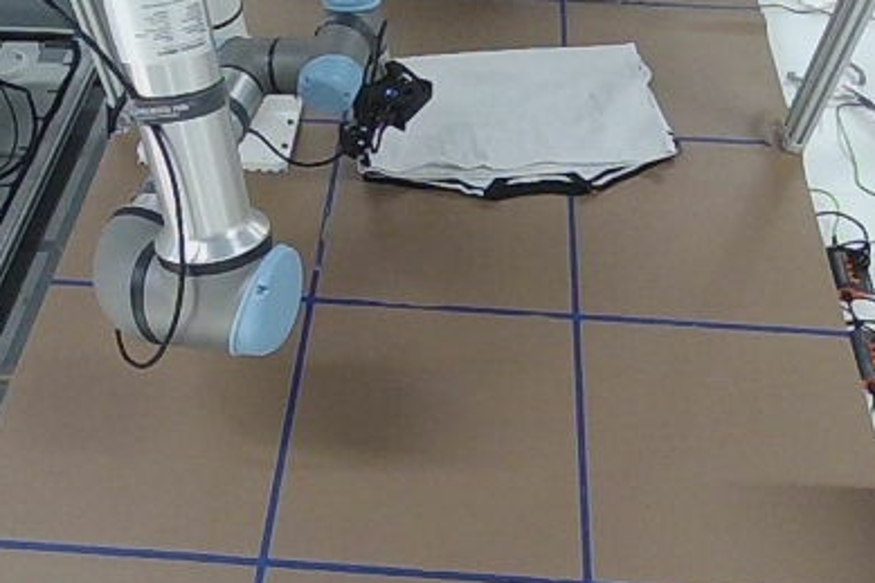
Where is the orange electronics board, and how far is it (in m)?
(851, 273), 1.381 m
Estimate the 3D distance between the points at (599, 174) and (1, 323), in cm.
169.0
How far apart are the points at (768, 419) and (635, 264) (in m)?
0.312
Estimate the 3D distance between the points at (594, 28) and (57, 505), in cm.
129.5
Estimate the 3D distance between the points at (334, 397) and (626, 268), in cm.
50.0
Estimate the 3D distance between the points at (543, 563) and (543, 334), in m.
0.346
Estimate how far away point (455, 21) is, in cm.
165.2
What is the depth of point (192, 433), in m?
1.125
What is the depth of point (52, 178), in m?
2.494
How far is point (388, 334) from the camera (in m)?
1.222
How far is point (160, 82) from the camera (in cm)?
70.8
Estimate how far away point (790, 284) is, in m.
1.275
